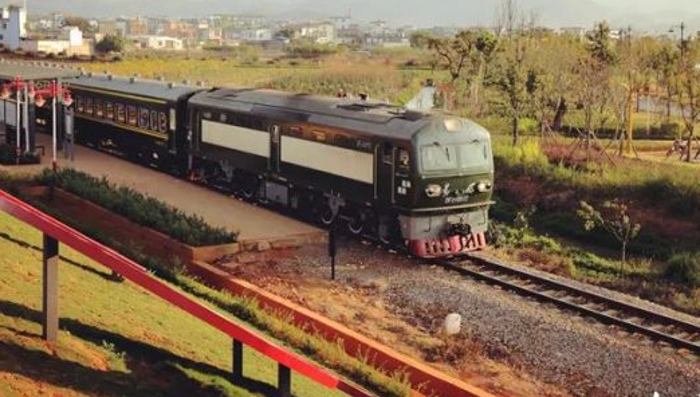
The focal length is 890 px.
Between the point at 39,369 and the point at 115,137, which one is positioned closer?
the point at 39,369

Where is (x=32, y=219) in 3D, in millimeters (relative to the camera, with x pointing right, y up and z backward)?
(-3102, -204, -8605)

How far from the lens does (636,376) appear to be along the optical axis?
13813 mm

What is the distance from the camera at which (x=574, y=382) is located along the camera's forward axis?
44.2ft

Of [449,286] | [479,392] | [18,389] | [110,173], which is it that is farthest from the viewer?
[110,173]

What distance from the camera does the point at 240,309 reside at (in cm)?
1524

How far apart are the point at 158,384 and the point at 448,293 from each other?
9.69m

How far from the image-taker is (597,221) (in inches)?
956

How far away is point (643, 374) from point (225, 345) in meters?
6.56

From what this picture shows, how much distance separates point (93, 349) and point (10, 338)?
0.87 meters

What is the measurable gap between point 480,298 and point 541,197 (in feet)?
34.6

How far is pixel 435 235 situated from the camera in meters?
20.0

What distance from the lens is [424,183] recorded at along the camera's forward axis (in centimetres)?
1949

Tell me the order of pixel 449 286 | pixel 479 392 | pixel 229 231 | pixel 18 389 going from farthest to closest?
pixel 229 231
pixel 449 286
pixel 479 392
pixel 18 389

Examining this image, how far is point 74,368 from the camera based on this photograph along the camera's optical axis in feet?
27.3

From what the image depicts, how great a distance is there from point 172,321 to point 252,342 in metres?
4.54

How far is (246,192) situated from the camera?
25.7 meters

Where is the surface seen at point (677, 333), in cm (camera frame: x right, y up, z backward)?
(578, -238, -1586)

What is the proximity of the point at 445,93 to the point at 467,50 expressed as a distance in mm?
3632

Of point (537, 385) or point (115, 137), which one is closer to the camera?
point (537, 385)

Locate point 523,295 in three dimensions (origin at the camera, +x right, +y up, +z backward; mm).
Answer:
(3451, -1933, -17802)

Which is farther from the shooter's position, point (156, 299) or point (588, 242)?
point (588, 242)

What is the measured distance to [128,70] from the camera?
247 feet
